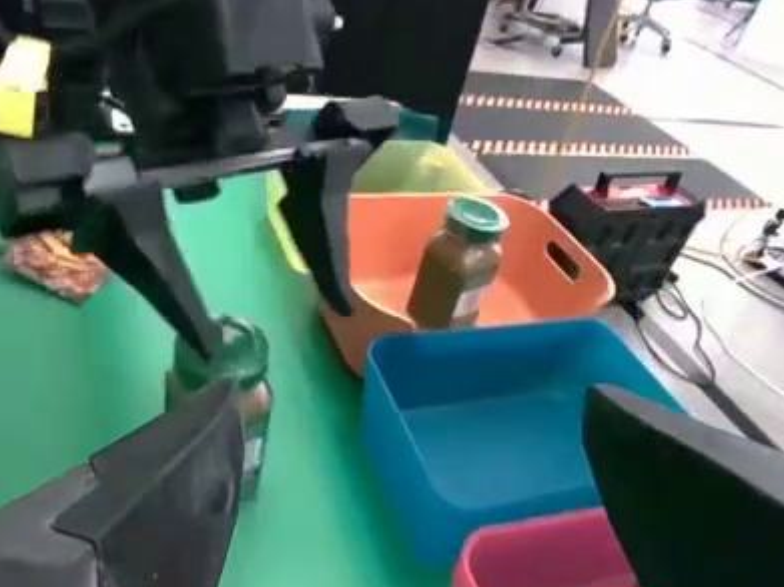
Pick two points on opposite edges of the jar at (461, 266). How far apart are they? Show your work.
Physical span ≈ 5.4 cm
Endpoints: (423, 254), (493, 277)
Apparent span = sqrt((493 - 423)^2 + (277 - 254)^2) = 74 px
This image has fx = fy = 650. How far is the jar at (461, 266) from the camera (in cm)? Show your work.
Distance = focal length * physical span / apparent span = 650 * 5.4 / 74 = 47.4 cm
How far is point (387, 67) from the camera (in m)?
2.307
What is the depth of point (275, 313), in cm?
50.0
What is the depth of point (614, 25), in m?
4.575
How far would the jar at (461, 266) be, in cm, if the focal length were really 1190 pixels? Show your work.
Distance = focal length * physical span / apparent span = 1190 * 5.4 / 74 = 86.8 cm
